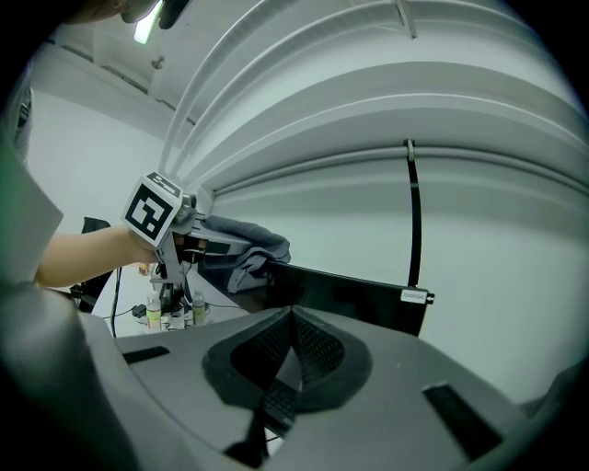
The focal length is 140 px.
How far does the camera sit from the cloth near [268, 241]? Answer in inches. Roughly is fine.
9
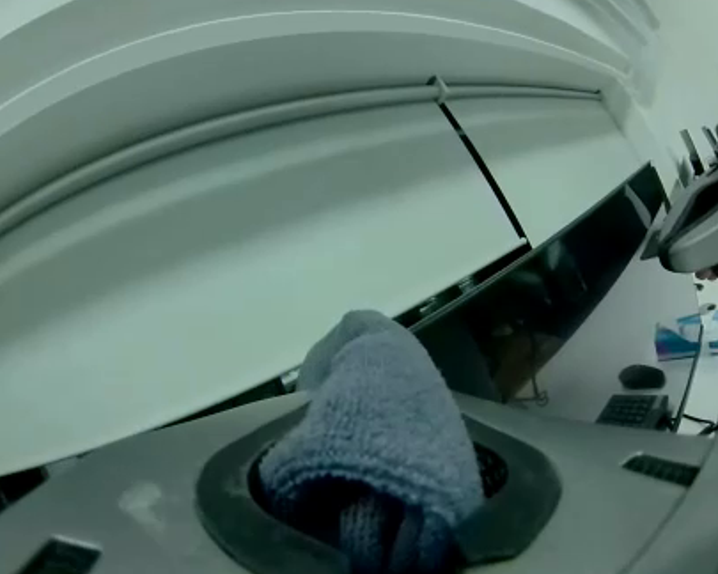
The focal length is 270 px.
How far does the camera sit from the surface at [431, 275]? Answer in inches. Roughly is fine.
25
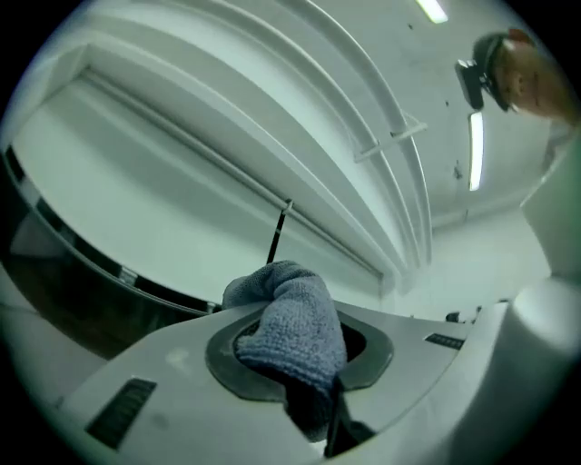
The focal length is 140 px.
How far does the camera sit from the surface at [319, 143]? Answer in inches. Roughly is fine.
26
